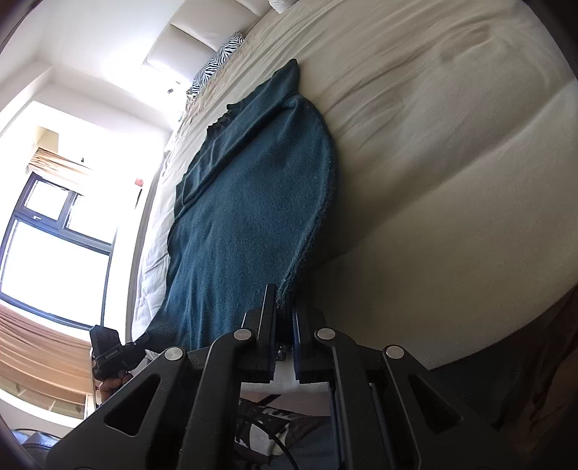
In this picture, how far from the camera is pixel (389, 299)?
That's 14.6 cm.
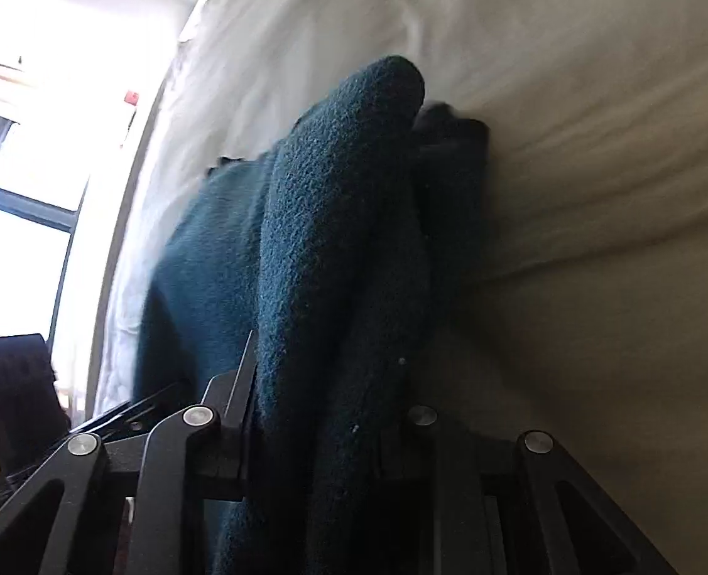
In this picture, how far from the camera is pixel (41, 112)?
That's 180.6 cm.
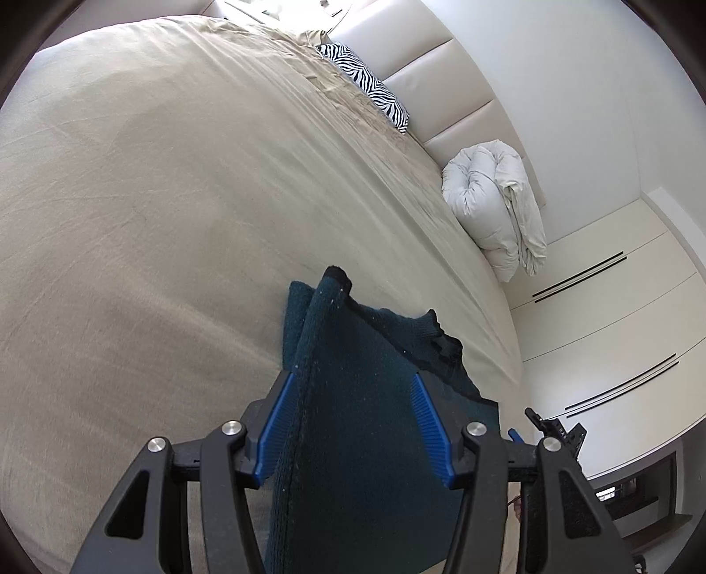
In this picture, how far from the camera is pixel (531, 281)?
That's 199.3 cm.
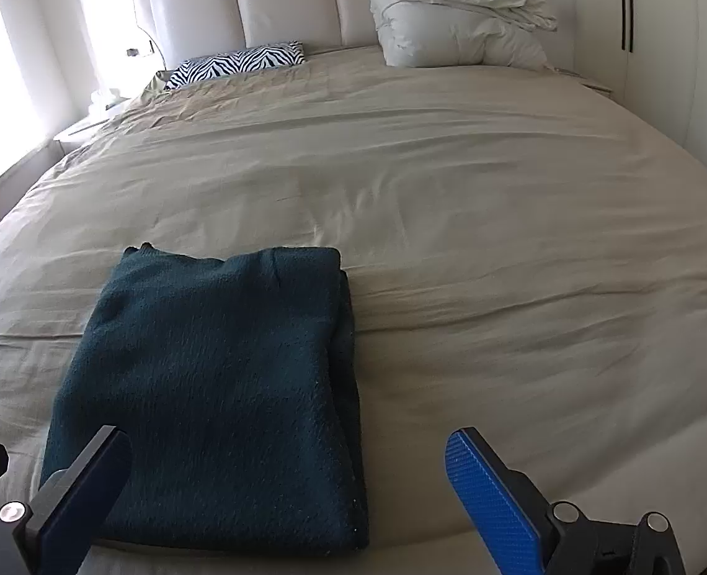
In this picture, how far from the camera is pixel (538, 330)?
That's 36.4 cm.
